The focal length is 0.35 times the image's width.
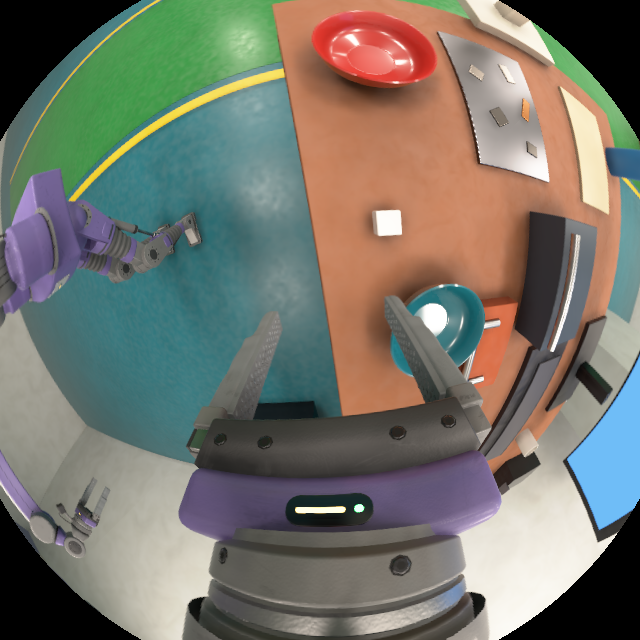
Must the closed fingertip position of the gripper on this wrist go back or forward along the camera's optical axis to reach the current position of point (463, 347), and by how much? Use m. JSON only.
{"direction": "forward", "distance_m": 0.125}

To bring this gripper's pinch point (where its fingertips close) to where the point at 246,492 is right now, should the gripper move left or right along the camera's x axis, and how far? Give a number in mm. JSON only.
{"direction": "left", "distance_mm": 27}

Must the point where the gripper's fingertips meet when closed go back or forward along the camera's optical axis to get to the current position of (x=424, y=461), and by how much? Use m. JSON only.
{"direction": "back", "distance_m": 0.126}

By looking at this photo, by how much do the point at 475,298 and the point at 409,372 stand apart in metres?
0.141

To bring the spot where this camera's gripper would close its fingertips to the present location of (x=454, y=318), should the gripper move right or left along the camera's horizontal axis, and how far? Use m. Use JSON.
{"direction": "right", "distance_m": 0.197}

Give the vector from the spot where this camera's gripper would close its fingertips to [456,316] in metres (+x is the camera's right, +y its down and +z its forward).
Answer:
(0.199, 0.000, 0.125)

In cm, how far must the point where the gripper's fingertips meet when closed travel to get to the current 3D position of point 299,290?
97.0

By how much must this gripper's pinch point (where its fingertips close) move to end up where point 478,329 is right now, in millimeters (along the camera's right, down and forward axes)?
(224, 19, 99)

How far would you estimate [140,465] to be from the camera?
2.114 meters

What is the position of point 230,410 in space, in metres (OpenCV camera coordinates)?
(-0.037, 0.037, 0.081)

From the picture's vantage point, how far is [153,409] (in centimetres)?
173.6

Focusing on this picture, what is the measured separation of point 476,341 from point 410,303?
0.457ft

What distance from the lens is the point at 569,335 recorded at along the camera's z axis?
8.70 inches

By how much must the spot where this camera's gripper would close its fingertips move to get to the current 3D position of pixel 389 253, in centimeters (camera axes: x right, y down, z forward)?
(8.2, -8.2, 10.2)

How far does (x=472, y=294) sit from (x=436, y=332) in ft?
0.307

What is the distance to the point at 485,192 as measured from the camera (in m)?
0.216

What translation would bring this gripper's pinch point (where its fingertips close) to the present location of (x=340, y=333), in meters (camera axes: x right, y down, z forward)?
(0.021, 0.025, 0.158)

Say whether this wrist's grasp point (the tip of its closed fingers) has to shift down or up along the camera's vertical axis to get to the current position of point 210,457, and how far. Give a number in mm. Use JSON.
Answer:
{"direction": "down", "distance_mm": 45}

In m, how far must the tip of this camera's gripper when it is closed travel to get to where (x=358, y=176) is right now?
0.183

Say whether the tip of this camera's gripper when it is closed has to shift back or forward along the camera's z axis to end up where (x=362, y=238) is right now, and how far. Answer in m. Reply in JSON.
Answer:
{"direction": "forward", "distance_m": 0.095}
